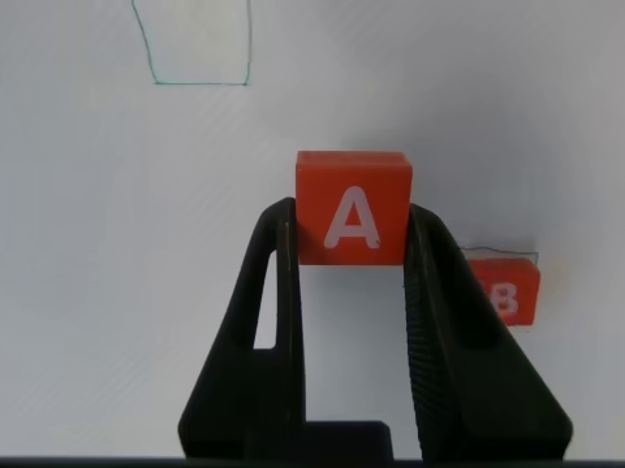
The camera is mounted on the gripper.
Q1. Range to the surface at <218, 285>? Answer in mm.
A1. 213 mm.

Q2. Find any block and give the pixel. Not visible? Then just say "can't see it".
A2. <350, 206>

